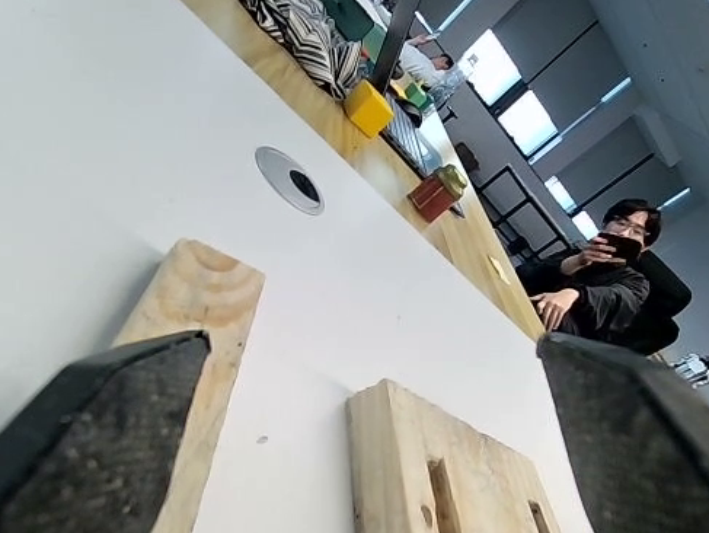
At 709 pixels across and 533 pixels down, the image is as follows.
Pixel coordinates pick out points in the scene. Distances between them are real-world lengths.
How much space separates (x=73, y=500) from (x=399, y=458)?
5.07 inches

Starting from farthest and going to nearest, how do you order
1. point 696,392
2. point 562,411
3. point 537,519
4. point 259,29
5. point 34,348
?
1. point 259,29
2. point 537,519
3. point 34,348
4. point 562,411
5. point 696,392

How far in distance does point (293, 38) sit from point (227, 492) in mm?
552

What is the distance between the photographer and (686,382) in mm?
64

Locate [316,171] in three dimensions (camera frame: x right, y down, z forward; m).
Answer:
(-0.028, -0.071, 0.339)

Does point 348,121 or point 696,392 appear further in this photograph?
point 348,121

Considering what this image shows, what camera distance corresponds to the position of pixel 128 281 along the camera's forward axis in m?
0.150

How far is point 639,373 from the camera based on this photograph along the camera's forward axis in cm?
6.5

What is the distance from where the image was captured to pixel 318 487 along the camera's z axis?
0.155 m

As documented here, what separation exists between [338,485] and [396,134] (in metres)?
0.606

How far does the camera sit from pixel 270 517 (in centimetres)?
13.4

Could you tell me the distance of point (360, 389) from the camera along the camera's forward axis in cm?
20.9

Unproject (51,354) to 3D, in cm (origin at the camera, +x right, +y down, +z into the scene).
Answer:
(-8.0, 2.4, 11.7)

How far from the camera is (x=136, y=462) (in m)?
0.068

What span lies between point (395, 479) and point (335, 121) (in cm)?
46.7

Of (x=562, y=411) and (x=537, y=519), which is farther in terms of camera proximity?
(x=537, y=519)

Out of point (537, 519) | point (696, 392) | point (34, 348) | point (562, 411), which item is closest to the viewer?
point (696, 392)

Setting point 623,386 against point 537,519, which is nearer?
point 623,386

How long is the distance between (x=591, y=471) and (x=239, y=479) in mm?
104

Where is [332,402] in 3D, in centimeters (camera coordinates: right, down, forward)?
(-1.0, 6.0, 18.9)

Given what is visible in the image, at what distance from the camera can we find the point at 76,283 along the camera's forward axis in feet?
0.447

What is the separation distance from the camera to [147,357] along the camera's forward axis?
0.233ft

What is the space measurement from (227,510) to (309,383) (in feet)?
0.218
